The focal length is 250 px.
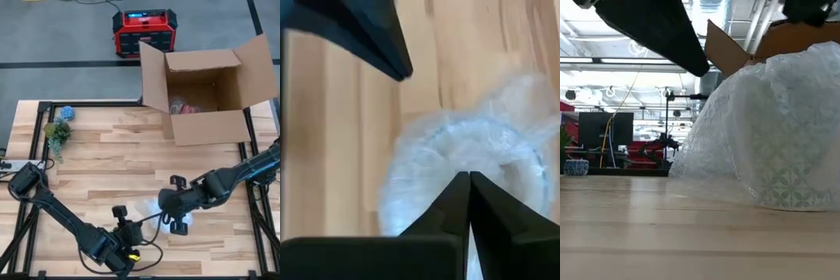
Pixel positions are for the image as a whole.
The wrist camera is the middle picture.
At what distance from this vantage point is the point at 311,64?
31.3cm

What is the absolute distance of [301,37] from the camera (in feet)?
1.050

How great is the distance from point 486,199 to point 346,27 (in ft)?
0.427

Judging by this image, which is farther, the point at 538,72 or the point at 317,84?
the point at 317,84

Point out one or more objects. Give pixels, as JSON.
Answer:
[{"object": "wrapped mug", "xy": [487, 144]}]

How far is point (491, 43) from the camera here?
0.269m

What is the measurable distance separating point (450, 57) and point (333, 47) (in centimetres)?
14.0

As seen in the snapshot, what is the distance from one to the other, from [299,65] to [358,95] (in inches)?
3.42

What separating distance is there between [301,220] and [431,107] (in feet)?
0.613

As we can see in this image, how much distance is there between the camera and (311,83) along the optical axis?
0.309m

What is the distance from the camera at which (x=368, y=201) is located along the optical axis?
27.5 centimetres

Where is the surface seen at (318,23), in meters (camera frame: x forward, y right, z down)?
(0.150, -0.057, -0.066)

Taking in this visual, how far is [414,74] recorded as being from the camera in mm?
283

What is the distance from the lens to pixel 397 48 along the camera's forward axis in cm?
16.3

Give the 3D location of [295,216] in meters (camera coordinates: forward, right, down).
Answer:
(0.292, -0.136, 0.084)

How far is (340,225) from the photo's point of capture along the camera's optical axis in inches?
10.97
